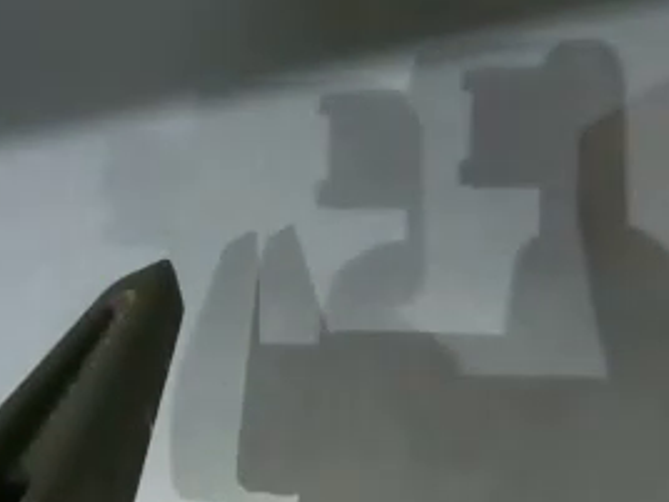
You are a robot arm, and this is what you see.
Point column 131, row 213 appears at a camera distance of 7.4 inches.
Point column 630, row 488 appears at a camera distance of 5.9 inches.
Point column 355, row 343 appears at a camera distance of 6.7 inches.
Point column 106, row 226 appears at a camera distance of 7.4 inches.
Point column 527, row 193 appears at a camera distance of 6.6 inches.
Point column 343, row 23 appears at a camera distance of 7.4 inches.
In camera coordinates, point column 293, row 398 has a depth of 6.7 inches.
